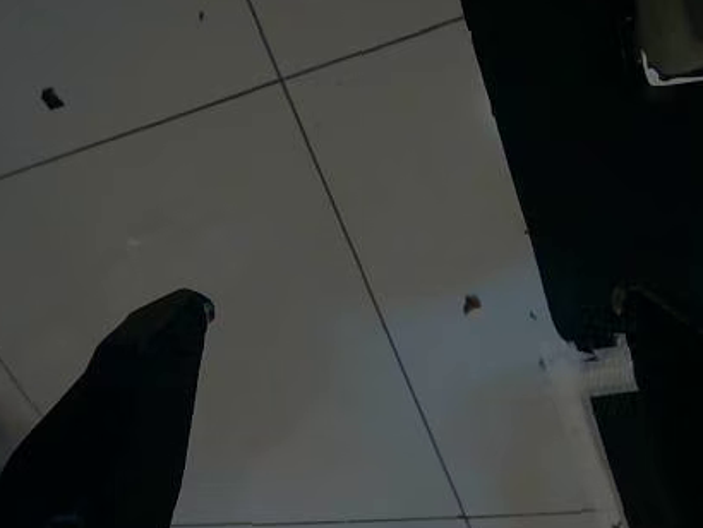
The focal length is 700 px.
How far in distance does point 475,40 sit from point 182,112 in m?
0.28

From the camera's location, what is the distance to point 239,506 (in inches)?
34.85

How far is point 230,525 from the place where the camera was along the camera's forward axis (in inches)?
35.55

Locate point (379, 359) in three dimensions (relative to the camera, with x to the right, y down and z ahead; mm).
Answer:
(31, 100, 748)

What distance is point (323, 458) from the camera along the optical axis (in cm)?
83.0

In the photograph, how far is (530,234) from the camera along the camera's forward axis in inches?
24.49

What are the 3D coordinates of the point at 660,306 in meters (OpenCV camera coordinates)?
(0.043, 0.006, 0.095)

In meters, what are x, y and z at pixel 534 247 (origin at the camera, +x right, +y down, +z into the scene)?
(0.167, -0.016, 0.630)

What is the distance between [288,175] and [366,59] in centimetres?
13.8

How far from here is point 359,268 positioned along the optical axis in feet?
2.27

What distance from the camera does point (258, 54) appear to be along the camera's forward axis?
0.60 m

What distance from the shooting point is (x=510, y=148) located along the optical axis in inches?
22.91

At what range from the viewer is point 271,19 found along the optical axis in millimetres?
584

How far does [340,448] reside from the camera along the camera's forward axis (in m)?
0.82
